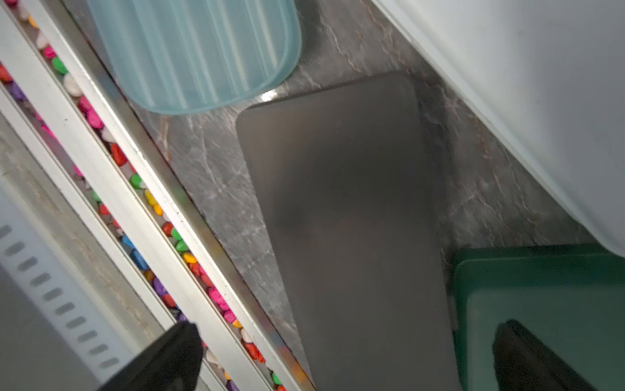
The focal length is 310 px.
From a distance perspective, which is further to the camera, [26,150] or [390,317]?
[26,150]

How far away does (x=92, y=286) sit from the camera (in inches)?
7.93

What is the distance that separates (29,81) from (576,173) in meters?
0.254

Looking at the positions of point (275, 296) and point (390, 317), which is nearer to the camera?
point (390, 317)

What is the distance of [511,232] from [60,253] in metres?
0.240

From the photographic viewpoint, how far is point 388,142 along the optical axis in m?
0.110

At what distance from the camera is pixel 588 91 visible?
108 millimetres

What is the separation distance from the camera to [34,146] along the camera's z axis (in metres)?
0.174

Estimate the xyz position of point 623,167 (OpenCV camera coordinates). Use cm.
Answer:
(12.8, -1.0, 11.6)

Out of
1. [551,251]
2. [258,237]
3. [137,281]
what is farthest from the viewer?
[137,281]

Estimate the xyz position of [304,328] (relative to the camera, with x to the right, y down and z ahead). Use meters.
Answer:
(-0.002, 0.057, 0.154)

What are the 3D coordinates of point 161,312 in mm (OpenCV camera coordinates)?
(-87, 63, 201)

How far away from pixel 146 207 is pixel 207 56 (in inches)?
3.46

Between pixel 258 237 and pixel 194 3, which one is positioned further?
pixel 258 237

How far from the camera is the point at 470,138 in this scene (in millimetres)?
125

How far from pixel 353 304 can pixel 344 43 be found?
104 millimetres

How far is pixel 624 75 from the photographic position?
10.4 centimetres

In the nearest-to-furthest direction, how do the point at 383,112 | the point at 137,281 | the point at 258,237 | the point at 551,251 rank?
the point at 383,112
the point at 551,251
the point at 258,237
the point at 137,281

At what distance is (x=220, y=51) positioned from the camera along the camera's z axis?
0.125 meters

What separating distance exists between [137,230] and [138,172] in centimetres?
3.3

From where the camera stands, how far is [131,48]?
0.130 metres

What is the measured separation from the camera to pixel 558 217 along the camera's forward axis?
0.424 feet
